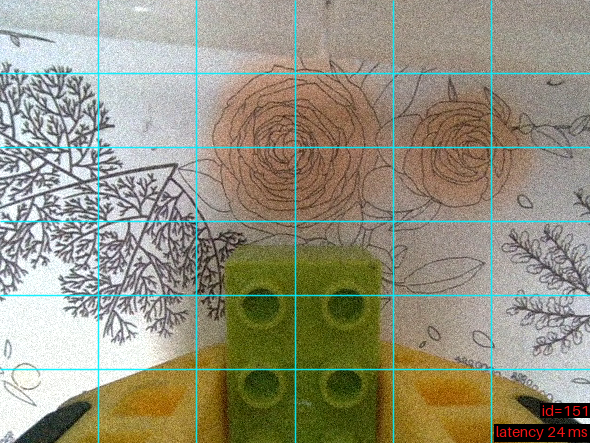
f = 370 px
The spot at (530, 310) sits 3.7 in from the camera.
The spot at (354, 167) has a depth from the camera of 3.5 in.
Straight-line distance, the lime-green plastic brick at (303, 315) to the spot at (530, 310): 2.5 in.
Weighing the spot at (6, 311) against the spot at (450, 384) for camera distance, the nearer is the spot at (450, 384).
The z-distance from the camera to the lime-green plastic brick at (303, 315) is 2.9 in.
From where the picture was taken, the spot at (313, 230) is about 3.6 in away.
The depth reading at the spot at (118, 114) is 3.5 in.
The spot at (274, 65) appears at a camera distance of 3.4 in.
